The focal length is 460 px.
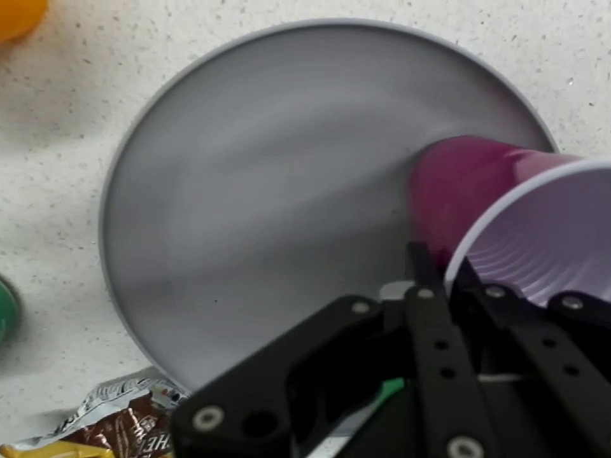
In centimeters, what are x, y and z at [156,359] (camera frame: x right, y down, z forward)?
(-9.2, 8.1, 30.0)

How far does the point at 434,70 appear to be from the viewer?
0.728 ft

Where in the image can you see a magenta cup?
[549,216]

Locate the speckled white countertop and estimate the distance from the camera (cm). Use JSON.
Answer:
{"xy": [33, 222], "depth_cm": 27.6}

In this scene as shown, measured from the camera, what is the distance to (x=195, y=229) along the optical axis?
0.27 metres

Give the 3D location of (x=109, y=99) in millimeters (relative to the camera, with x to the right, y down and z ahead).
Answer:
(-98, -65, 244)

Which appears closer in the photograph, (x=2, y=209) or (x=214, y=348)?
(x=2, y=209)

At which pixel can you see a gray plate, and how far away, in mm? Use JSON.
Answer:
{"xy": [243, 210], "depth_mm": 265}

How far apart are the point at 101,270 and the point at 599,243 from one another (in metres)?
0.26

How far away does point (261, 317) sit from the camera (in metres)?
0.30

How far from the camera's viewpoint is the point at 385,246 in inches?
10.67

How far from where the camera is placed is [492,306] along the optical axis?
116 millimetres

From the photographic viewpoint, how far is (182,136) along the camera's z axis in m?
0.24

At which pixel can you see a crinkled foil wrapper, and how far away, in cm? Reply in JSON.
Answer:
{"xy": [122, 423], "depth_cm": 30.8}

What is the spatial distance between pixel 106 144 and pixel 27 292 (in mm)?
112

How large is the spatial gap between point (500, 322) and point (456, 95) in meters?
0.15

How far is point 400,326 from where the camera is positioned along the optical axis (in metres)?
0.12

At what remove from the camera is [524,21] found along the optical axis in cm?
21.8

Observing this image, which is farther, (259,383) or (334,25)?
(334,25)

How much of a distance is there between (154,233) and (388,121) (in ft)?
0.47

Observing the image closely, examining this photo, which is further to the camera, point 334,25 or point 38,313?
point 38,313
